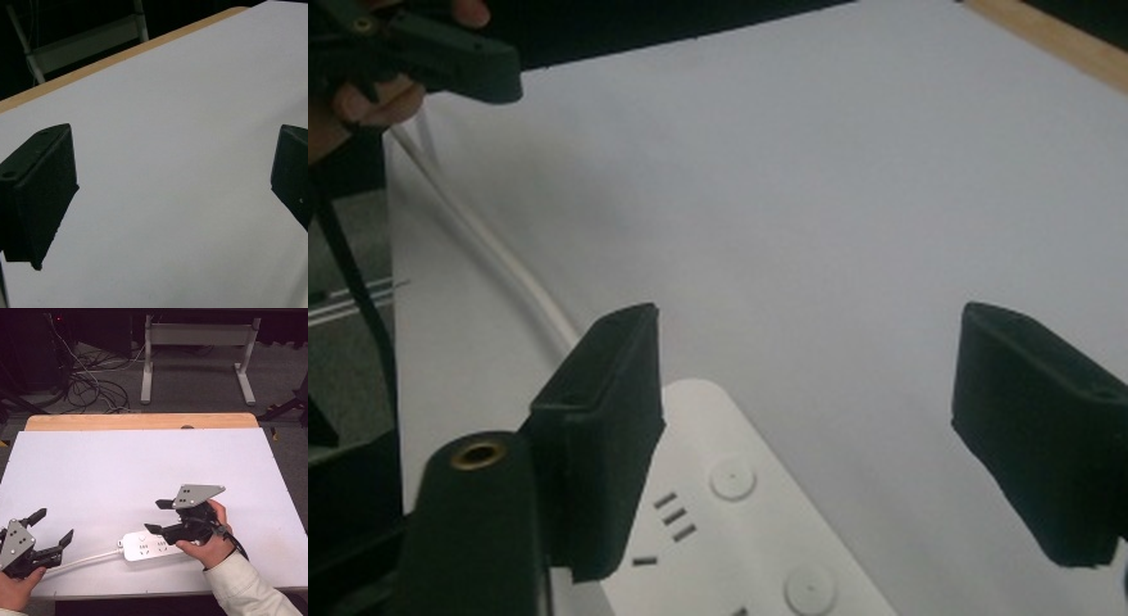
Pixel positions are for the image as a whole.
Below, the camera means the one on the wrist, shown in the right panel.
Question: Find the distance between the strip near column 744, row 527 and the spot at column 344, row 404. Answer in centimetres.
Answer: 110.1

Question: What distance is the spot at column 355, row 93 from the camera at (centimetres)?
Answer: 22.2

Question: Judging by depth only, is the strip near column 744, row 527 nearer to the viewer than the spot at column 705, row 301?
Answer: yes

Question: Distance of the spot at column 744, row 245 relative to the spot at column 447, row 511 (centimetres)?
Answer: 25.6

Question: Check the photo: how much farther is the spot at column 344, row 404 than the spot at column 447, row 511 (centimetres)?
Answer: 97.7

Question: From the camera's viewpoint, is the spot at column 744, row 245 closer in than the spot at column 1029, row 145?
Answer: yes

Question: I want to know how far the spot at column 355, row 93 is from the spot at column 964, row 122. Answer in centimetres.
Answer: 35.3

